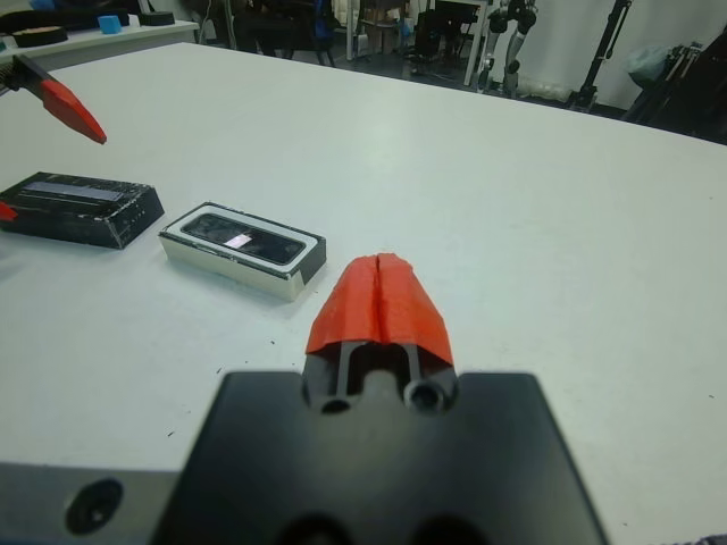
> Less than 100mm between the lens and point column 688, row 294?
no
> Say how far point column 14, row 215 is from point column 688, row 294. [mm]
489mm
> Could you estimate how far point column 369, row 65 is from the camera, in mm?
3203mm
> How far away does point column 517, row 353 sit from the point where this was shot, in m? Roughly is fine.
0.20m
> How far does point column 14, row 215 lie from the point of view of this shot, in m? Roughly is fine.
0.23m
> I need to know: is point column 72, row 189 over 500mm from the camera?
no
